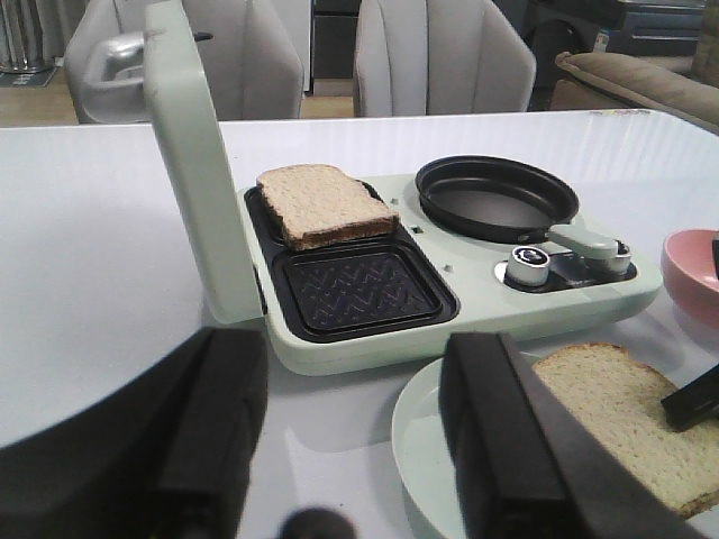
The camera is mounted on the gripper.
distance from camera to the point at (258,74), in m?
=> That's 1.249m.
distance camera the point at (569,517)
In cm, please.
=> About 7.0cm from the camera.
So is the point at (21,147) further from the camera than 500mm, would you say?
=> yep
